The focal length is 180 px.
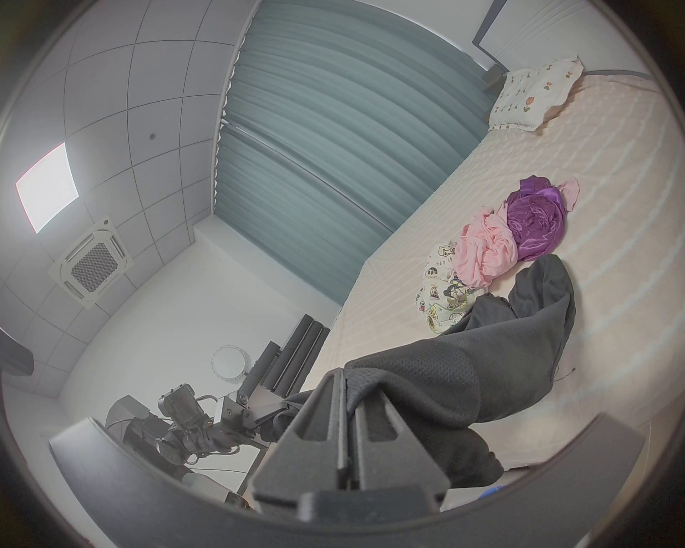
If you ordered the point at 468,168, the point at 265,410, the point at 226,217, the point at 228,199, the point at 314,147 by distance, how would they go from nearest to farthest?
the point at 265,410 → the point at 468,168 → the point at 314,147 → the point at 228,199 → the point at 226,217

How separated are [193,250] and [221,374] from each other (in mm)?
2091

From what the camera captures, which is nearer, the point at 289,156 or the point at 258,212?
the point at 289,156

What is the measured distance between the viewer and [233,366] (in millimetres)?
2178

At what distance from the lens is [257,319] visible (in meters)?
2.665

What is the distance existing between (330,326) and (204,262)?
7.760ft

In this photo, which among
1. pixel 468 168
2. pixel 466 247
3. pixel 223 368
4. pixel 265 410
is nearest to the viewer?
pixel 265 410

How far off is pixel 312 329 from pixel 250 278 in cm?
125.5

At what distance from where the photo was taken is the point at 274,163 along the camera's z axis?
1.854 metres

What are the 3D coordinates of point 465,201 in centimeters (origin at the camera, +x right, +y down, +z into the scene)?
(54.3, -31.9, 68.6)

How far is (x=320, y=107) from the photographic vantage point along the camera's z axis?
132.0cm

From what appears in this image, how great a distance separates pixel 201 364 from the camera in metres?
1.998

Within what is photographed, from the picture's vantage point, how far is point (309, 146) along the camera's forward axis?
5.278 feet

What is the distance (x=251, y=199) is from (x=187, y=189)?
95.6cm

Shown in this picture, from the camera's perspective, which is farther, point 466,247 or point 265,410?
point 466,247

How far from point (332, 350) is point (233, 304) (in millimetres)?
2275

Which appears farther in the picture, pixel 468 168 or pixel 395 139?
pixel 395 139

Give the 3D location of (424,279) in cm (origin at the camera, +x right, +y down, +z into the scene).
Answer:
(24.6, 1.5, 52.3)

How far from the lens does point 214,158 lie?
2015 millimetres

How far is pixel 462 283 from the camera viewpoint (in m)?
0.368

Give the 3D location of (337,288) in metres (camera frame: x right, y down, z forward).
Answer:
(-0.068, 0.218, 2.891)

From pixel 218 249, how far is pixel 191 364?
176.9 cm

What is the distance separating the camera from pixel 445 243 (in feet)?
1.562
